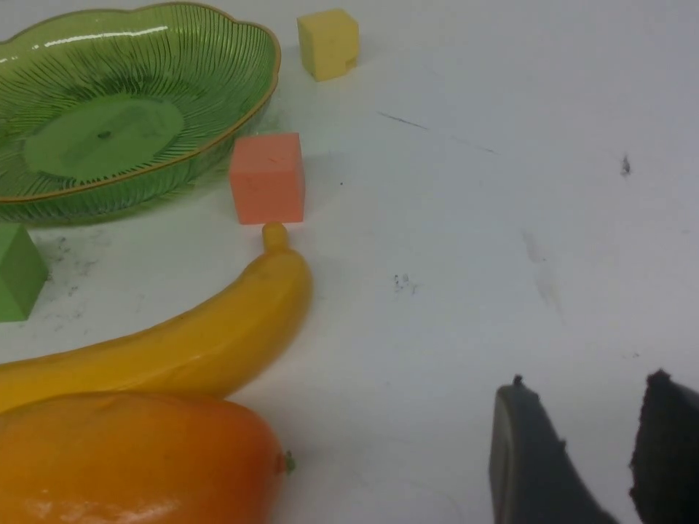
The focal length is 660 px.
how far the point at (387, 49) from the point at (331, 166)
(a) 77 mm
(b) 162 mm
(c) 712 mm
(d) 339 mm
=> b
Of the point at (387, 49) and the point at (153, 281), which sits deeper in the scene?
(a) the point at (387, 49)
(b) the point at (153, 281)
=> a
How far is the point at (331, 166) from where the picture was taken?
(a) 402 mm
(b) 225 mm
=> a
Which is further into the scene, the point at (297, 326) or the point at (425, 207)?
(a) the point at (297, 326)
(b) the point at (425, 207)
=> b
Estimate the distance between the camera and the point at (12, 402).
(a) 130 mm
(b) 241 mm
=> b
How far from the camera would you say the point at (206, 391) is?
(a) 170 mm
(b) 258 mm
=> b
